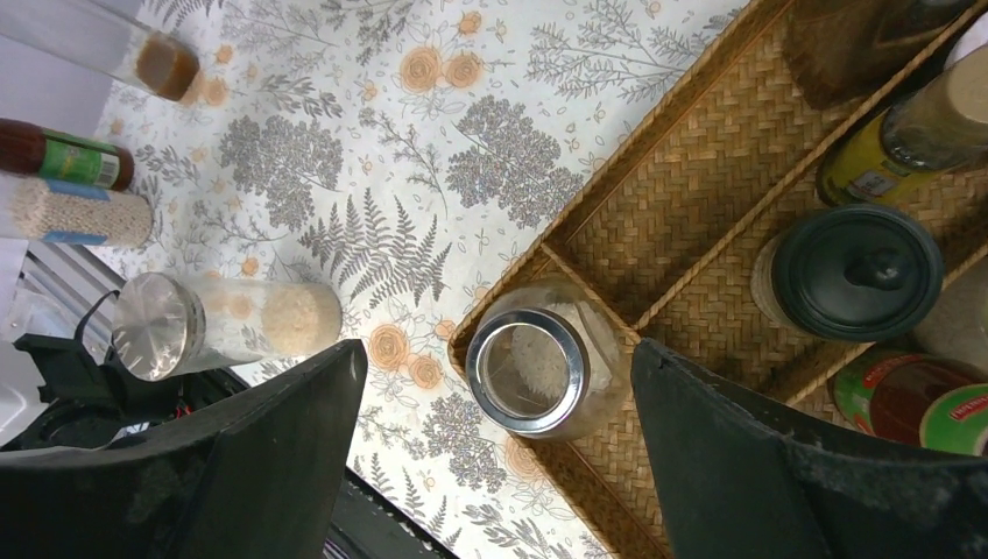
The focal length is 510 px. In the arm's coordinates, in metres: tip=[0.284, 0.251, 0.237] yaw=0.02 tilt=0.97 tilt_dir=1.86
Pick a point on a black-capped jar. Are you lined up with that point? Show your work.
Black-capped jar: at (848, 270)
Where the gripper would land, going straight down: (592, 329)
Offset right in the image ≈ 0.118 m
Offset up in the image ≈ 0.028 m
Image right, in the arm's axes = (cos(yaw), sin(yaw)) = (cos(0.02), sin(0.02)) = (1.000, 0.020)
Image up, in the arm's axes = (-sin(yaw), cos(yaw)) = (-0.020, 1.000)
Move = offset right · image right + offset up · image up = 0.118 · (1.000, 0.020) + 0.028 · (-0.020, 1.000) = (0.117, 0.030) m
Goal = tip + move = (0.284, 0.251) + (0.117, 0.030) = (0.401, 0.281) m
Length of the move = √(0.117² + 0.030²) = 0.121 m
Lined up (within 0.02 m)? 0.121 ≥ 0.02, so no
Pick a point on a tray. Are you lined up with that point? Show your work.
Tray: at (656, 238)
Where the gripper would land, going straight down: (592, 329)
Offset right in the image ≈ 0.030 m
Offset up in the image ≈ 0.061 m
Image right, in the arm's axes = (cos(yaw), sin(yaw)) = (cos(0.02), sin(0.02)) = (1.000, 0.020)
Image up, in the arm's axes = (-sin(yaw), cos(yaw)) = (-0.020, 1.000)
Move = offset right · image right + offset up · image up = 0.030 · (1.000, 0.020) + 0.061 · (-0.020, 1.000) = (0.029, 0.062) m
Goal = tip + move = (0.284, 0.251) + (0.029, 0.062) = (0.313, 0.313) m
Length of the move = √(0.029² + 0.062²) = 0.068 m
Lined up (within 0.02 m)? 0.068 ≥ 0.02, so no
